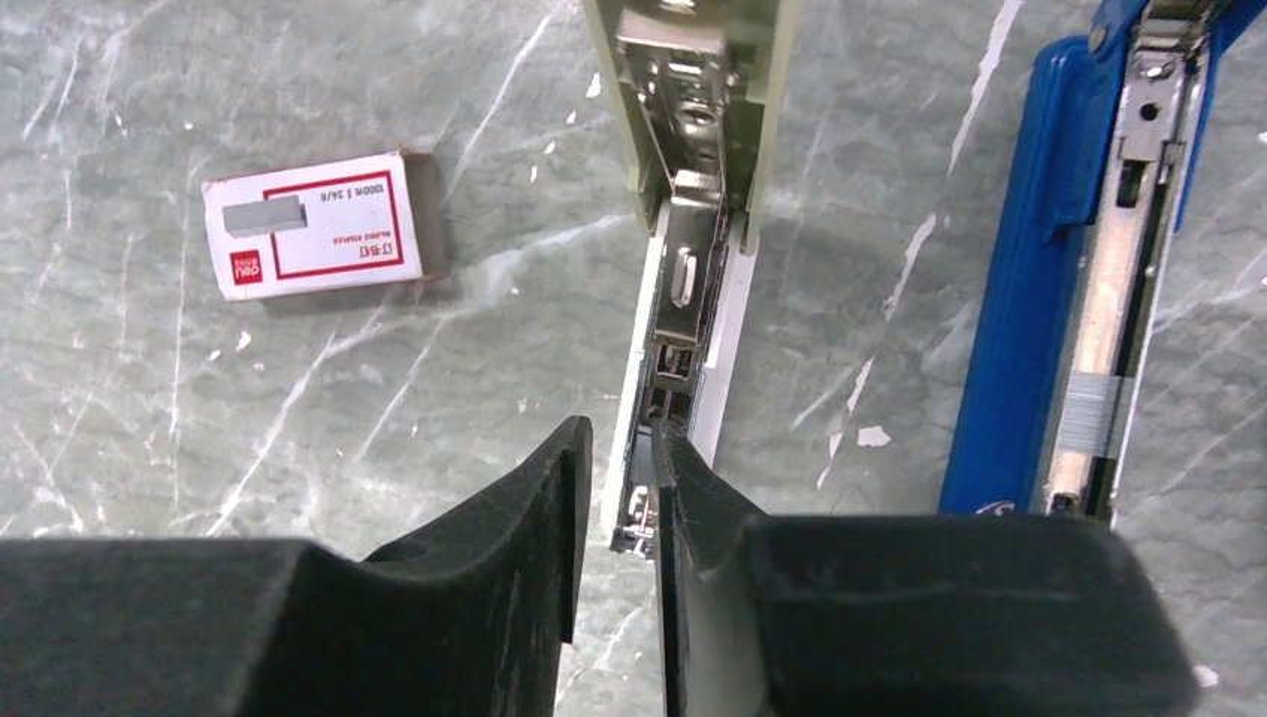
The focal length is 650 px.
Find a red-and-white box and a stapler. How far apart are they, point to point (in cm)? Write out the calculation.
Red-and-white box: at (314, 224), depth ≈ 19.0 cm
Stapler: at (1119, 100), depth ≈ 14.0 cm
Gap in the image plane ≈ 20.2 cm
Depth gap = 19.0 - 14.0 = 5.0 cm
Total distance = √(gap in the image plane² + depth gap²) = √(20.2² + 5.0²) = 20.8 cm
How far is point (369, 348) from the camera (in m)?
0.21
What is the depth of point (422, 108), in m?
0.20
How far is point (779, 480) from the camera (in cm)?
19.3
